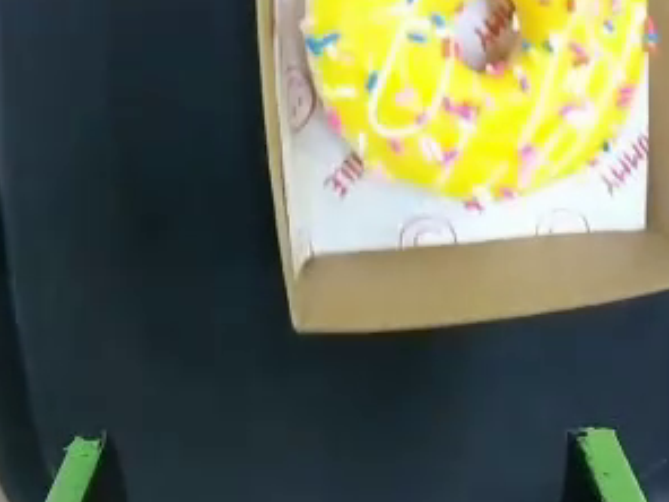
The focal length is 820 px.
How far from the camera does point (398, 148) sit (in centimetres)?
20.1

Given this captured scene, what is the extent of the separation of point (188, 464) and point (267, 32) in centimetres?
14.0

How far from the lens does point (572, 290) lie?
8.91 inches

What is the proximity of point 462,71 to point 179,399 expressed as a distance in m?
0.132

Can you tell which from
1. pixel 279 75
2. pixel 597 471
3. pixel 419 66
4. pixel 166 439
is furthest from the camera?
pixel 166 439

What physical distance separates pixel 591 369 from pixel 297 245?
11.4 cm

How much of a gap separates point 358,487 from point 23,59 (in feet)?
0.563

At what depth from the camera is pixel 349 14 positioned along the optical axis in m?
0.190

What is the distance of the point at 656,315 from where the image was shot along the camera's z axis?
269 mm

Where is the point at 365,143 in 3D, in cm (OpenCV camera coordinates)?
(0.7, -2.6, 20.1)

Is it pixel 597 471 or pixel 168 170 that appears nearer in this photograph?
pixel 597 471

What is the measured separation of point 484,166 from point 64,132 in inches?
4.60

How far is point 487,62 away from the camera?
0.222 meters

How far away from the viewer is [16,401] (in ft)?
0.778

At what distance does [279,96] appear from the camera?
220mm

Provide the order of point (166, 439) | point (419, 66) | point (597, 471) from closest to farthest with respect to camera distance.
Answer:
point (597, 471), point (419, 66), point (166, 439)

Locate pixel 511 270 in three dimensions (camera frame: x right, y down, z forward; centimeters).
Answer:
(5.1, 0.6, 23.3)

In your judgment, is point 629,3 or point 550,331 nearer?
point 629,3

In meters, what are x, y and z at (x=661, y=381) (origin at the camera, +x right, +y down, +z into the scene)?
(0.117, 0.048, 0.277)

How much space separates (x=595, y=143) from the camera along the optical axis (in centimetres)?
21.3

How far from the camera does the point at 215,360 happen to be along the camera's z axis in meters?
0.248

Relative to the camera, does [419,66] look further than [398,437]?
No

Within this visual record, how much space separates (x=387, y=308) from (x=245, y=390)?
0.197ft
